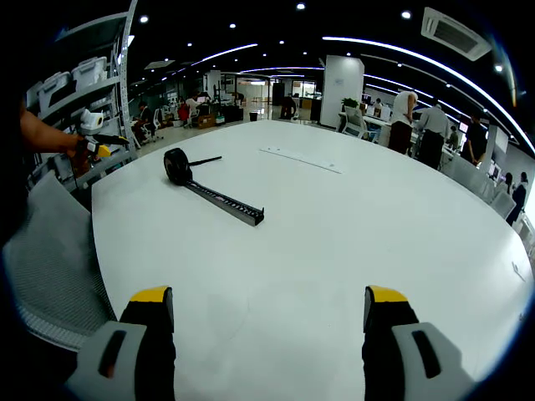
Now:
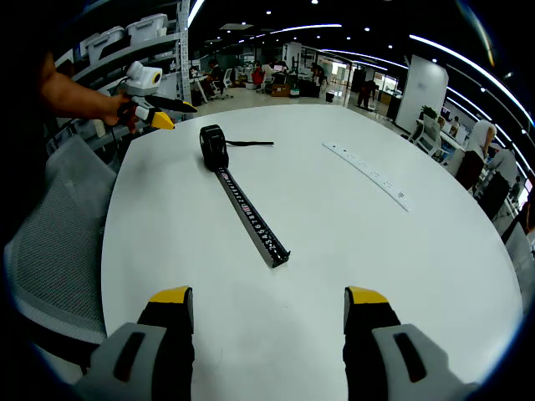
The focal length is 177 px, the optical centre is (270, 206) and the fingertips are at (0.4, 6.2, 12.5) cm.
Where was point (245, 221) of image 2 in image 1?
[222, 206]
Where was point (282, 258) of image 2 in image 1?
[260, 216]
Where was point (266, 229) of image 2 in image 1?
[240, 204]
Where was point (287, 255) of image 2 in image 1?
[262, 212]
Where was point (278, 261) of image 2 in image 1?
[258, 219]
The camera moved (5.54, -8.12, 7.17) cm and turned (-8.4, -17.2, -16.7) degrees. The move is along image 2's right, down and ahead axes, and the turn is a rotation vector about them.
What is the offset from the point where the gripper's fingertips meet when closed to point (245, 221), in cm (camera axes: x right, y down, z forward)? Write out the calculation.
Same point in image 1: (222, 206)
Lens distortion: small
With the camera's turn undone = (222, 206) rotated by (8.4, 17.2, 16.7) degrees = (281, 175)
Parallax in y = 175 - 221 = -46 px
Pixels from centre = 175 - 206 = -31 px
Depth = (focal length * move down - pixels from centre * move ahead) / parallax = (177 * (-8.12) - (-31) * 7.17) / (-46) = (-1437.24 - (-222.27)) / (-46) = -1214.97 / (-46) = 26.4 cm
Right of the camera = (x - centre x) * depth / focal length = (245 - 270) * 26.4 / 177 = -3.7 cm
Down from the camera = (y - centre y) * depth / focal length = (221 - 206) * 26.4 / 177 = 2.2 cm
Offset = (right, down, depth) - fingertips = (-3.7, 2.2, 26.4) - (0.4, 6.2, 12.5) = (-4.1, -4.0, 13.9) cm
Between the fingers? no
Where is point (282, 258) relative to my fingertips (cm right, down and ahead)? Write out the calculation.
Same point in image 1: (260, 216)
Lens distortion: small
With the camera's turn undone = (260, 216) rotated by (8.4, 17.2, 16.7) degrees = (315, 195)
Parallax in y = 195 - 258 = -63 px
Pixels from centre = 195 - 206 = -11 px
Depth = (focal length * move down - pixels from centre * move ahead) / parallax = (177 * (-8.12) - (-11) * 7.17) / (-63) = (-1437.24 - (-78.87)) / (-63) = -1358.37 / (-63) = 21.6 cm
Right of the camera ≈ 1.6 cm
Down from the camera ≈ 6.6 cm
Offset = (right, down, depth) - fingertips = (1.6, 6.6, 21.6) - (0.4, 6.2, 12.5) = (1.2, 0.4, 9.1) cm
Between the fingers? no
